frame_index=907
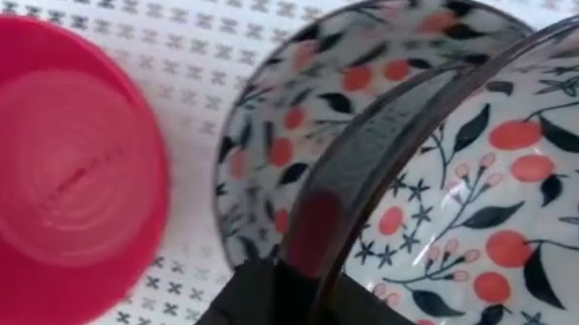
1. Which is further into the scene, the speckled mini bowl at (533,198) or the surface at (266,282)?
The speckled mini bowl at (533,198)
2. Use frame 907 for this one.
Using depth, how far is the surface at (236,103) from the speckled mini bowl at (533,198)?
11.5 cm
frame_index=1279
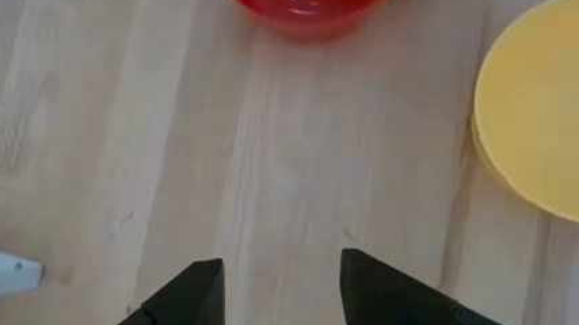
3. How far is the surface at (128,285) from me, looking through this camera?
28.0 cm
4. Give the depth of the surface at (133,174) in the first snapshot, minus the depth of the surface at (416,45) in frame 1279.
-10.4 cm
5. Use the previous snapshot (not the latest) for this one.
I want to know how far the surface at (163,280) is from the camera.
19.9 cm
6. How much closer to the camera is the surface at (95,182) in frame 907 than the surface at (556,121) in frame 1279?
8.3 cm
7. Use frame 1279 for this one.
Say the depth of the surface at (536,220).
27.0 cm
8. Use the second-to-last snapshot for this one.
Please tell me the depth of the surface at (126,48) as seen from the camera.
18.6 cm
